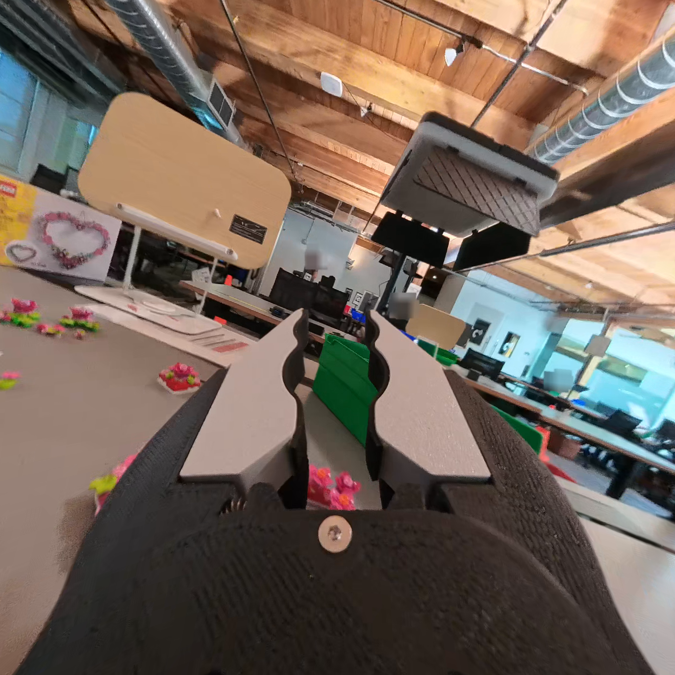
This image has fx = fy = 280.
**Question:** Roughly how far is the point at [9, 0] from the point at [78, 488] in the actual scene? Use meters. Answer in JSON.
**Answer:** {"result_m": 7.20}

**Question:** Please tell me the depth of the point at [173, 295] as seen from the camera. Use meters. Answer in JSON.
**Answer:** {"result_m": 4.29}

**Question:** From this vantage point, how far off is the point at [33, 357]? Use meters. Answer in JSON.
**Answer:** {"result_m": 0.28}

